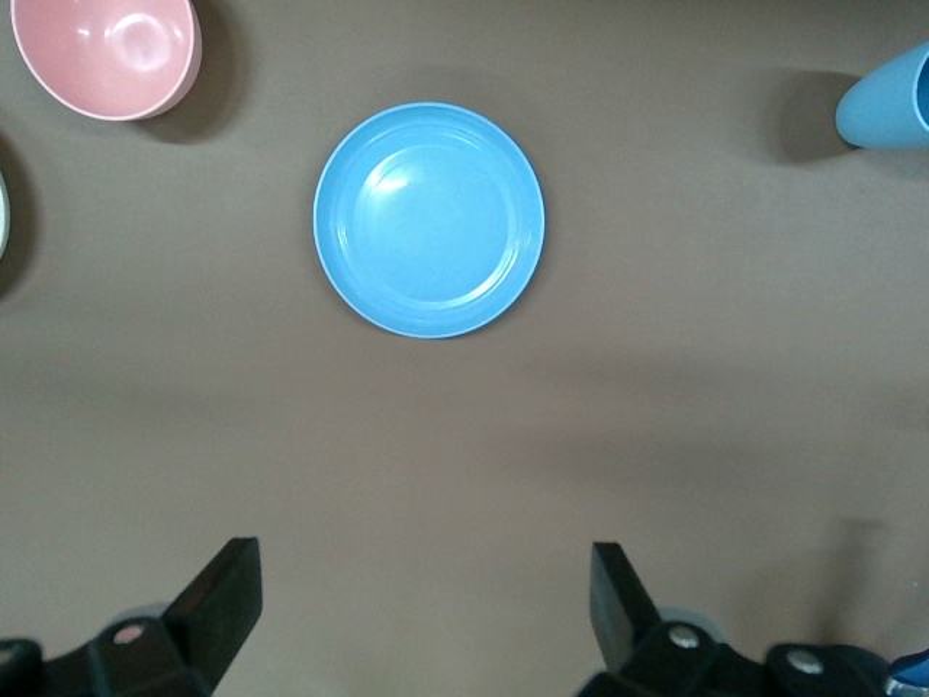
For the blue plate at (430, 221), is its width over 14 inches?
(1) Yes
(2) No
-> (2) No
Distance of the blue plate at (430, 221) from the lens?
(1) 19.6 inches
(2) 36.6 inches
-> (1) 19.6 inches
